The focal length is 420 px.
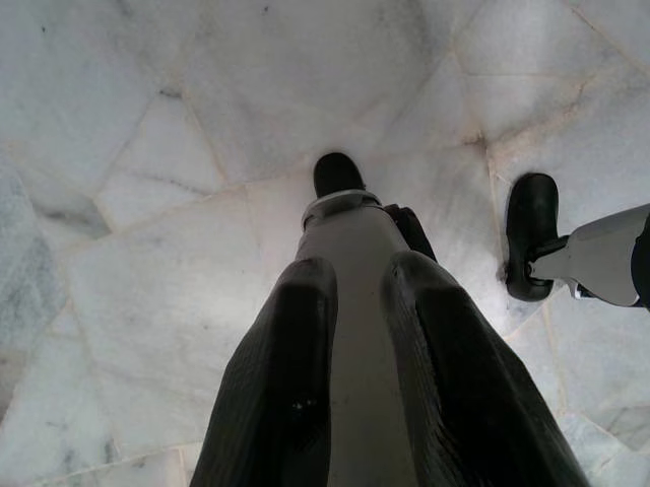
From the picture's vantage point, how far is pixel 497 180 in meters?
0.61

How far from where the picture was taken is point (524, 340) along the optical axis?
0.66 meters

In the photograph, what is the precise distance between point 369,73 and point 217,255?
351 mm

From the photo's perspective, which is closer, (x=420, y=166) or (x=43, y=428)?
(x=420, y=166)

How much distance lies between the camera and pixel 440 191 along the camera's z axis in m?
0.62

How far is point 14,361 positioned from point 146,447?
260 mm

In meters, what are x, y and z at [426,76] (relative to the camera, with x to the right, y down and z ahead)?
(0.140, -0.236, 0.585)

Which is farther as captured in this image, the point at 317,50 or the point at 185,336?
the point at 185,336

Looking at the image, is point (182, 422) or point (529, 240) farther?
point (182, 422)

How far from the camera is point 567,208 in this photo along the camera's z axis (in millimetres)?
625

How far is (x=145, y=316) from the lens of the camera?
661 millimetres

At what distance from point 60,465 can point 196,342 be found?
339 millimetres

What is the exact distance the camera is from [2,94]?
1.935 feet

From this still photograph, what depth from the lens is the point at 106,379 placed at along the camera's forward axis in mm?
682

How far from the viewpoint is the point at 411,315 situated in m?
0.07

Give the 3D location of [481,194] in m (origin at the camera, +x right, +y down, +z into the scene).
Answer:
(0.232, -0.072, 0.619)

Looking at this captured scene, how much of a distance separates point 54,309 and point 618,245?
77.4cm

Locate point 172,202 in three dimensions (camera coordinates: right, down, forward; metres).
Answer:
(-0.236, -0.060, 0.624)

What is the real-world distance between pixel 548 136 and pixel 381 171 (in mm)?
253

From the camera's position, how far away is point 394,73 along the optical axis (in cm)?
58.4

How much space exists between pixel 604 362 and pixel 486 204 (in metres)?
0.34
